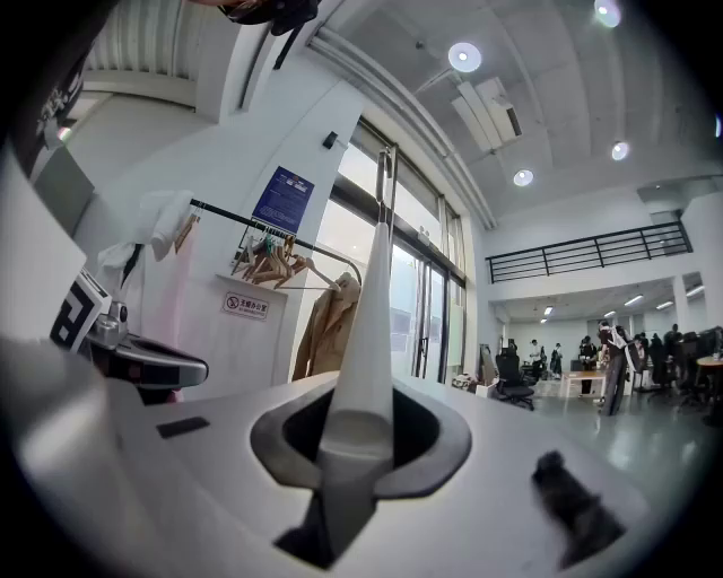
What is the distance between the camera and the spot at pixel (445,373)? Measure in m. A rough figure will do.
2.63 metres, roughly.

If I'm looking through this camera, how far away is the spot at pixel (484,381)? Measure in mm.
The camera is 2724 millimetres from the spot at pixel (484,381).

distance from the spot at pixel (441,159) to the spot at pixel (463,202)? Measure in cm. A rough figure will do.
The distance is about 124 centimetres.

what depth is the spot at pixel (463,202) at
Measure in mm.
3631 millimetres, roughly.

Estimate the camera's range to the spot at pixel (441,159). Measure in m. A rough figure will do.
It's 2.96 metres away.

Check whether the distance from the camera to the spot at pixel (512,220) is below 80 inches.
No.

